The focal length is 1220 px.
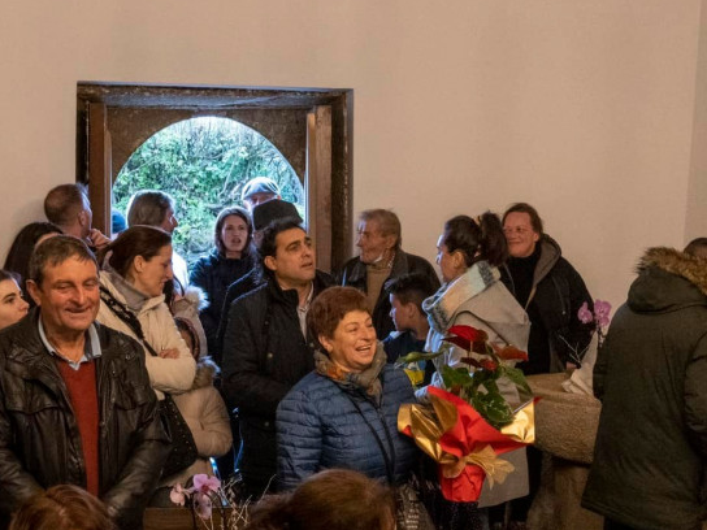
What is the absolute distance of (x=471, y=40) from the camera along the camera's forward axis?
6.85m

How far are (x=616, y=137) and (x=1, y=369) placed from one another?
4507mm

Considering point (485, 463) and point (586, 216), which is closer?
point (485, 463)

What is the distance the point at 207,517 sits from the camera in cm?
368

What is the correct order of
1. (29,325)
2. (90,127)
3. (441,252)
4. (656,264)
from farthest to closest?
(90,127) → (441,252) → (656,264) → (29,325)

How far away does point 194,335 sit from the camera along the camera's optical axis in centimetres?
498

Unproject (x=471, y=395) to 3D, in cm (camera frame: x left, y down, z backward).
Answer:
(-36, 40, -371)

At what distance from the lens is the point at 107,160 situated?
669cm

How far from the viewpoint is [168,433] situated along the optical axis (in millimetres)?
3973

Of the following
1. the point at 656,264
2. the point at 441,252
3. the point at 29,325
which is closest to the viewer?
the point at 29,325

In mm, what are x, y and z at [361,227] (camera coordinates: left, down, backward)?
(-39, -181, -6076)

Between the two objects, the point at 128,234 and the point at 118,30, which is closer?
the point at 128,234

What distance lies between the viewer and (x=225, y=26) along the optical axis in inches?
259

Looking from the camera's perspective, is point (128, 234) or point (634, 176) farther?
point (634, 176)

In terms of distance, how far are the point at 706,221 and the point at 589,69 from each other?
106 cm

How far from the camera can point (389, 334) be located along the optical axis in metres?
5.47

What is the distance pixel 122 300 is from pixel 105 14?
2.72m

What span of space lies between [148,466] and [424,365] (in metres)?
0.92

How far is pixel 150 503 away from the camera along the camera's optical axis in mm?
4083

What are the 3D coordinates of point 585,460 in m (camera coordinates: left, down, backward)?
(-1.04, 0.88, -5.53)

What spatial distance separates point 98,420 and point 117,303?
29.4 inches

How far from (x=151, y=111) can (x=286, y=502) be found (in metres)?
4.68

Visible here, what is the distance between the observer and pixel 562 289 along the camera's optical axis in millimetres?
6202
